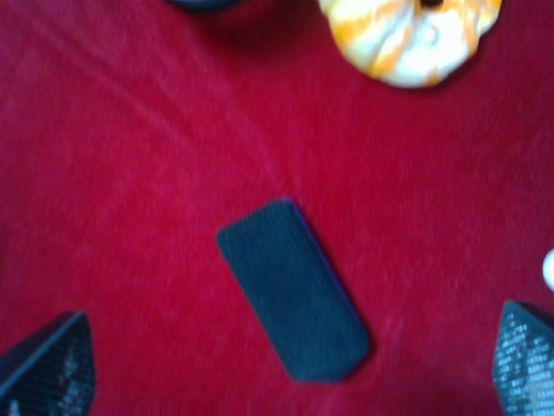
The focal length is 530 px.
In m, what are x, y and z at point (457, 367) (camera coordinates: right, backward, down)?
(0.114, -0.340, 0.102)

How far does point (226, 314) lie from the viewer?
1.165 ft

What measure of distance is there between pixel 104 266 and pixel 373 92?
21.2cm

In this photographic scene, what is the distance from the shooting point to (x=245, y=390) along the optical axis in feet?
1.186

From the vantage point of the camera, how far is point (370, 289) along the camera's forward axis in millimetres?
340

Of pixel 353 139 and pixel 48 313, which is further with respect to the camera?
pixel 48 313

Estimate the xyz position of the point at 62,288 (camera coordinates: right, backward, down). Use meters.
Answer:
(-0.150, -0.368, 0.055)

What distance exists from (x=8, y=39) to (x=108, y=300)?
0.184 meters

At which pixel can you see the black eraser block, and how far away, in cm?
(293,288), 31.8 cm

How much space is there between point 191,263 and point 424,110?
0.586 feet

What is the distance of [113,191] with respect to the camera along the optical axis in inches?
13.92

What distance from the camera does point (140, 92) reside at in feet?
1.120

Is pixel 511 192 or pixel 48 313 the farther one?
pixel 48 313

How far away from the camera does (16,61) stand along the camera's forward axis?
13.74 inches

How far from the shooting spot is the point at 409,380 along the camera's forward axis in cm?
34.5

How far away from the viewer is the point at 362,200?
334 millimetres

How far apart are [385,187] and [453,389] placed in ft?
0.452
